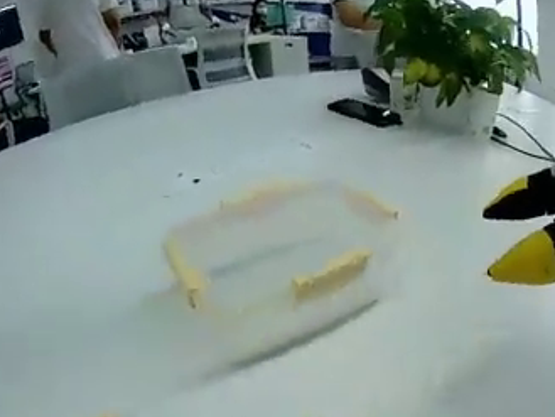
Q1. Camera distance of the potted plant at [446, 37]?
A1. 59.3 centimetres

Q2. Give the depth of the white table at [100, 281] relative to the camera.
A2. 31.7 centimetres

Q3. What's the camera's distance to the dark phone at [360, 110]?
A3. 75.6 centimetres

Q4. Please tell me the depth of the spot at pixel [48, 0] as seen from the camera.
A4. 168.2 centimetres

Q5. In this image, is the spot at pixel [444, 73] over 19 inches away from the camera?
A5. yes

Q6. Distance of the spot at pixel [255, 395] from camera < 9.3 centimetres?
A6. no

